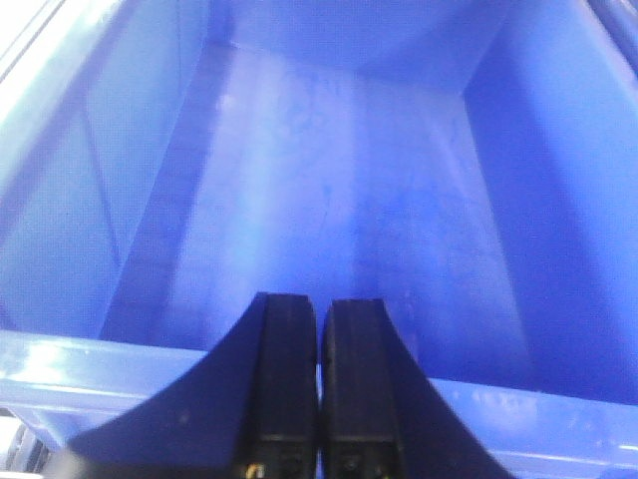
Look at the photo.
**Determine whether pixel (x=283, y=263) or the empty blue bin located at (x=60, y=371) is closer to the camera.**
The empty blue bin located at (x=60, y=371)

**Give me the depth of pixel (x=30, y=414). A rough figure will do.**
16 cm

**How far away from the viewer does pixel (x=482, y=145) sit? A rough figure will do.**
52 cm

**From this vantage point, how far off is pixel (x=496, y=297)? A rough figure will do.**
40 cm

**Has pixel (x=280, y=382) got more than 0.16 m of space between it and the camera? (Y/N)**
N

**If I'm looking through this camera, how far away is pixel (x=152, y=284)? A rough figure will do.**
35 cm

